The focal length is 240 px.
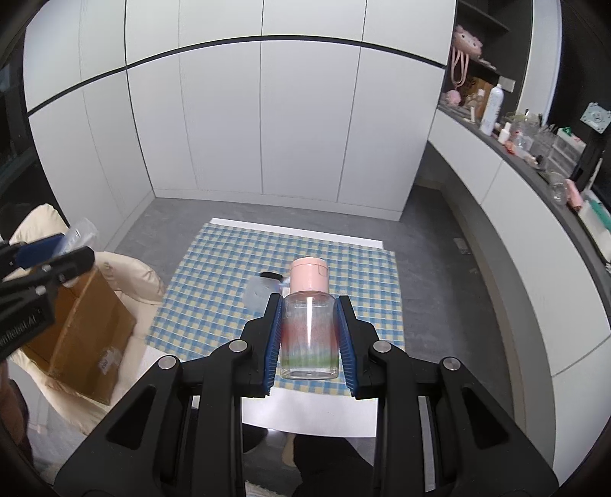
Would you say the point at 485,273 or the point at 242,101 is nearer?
the point at 242,101

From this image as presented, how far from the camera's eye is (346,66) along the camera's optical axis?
34.12 inches

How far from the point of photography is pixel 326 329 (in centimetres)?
10.3

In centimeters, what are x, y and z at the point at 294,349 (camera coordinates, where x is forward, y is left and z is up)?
(9.9, 0.6, -4.9)

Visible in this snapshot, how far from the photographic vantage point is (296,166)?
1.29 m

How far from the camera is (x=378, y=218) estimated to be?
58.86 inches

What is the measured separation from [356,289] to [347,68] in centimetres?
97.9

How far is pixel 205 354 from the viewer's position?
0.42 meters

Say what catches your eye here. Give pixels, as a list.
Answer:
- clear bottle (308, 337)
- clear lidded cup (260, 293)

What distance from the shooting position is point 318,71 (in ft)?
2.95

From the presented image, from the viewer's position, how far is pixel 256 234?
0.68 m

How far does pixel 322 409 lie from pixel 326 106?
1.19 meters

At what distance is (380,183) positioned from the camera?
1312 mm

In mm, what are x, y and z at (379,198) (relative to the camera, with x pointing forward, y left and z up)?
(1391, -448, 264)

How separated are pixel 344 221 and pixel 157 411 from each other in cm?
144.7

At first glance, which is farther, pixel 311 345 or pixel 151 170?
pixel 151 170

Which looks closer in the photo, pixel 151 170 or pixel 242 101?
pixel 242 101

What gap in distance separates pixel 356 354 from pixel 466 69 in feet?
5.23
